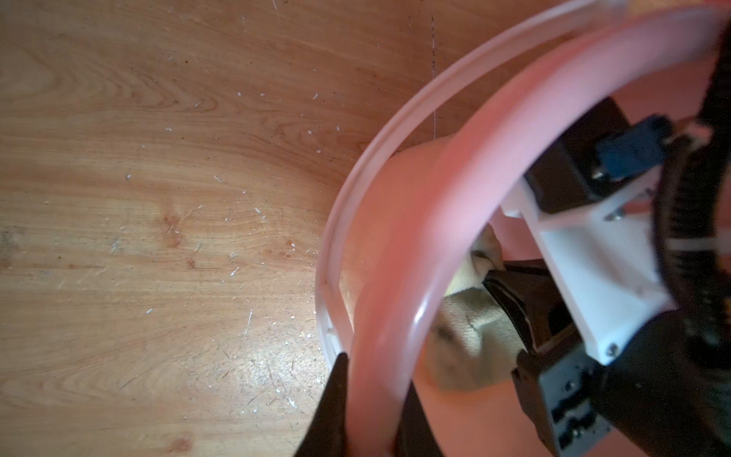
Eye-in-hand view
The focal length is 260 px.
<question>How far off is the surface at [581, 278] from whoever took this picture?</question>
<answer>About 9.7 centimetres from the camera.</answer>
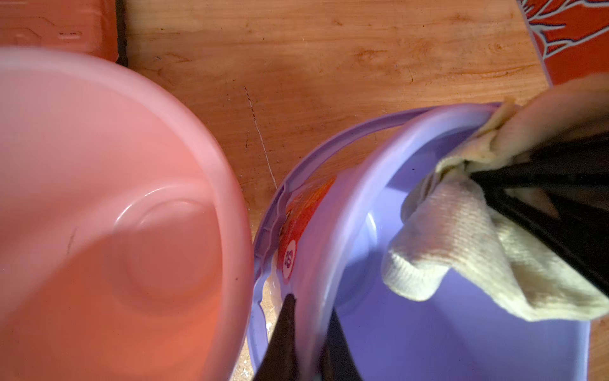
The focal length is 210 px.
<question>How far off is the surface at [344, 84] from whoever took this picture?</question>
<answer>About 34.3 centimetres from the camera.</answer>
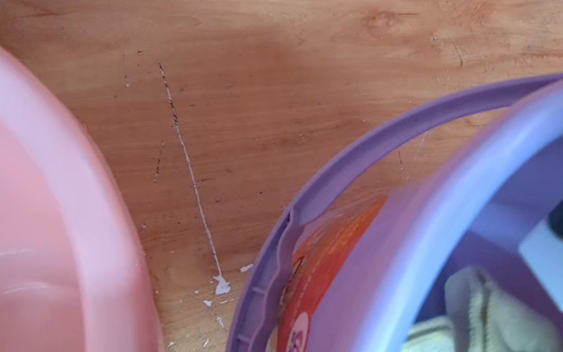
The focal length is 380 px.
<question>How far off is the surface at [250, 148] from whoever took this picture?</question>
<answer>About 31.2 centimetres from the camera.</answer>
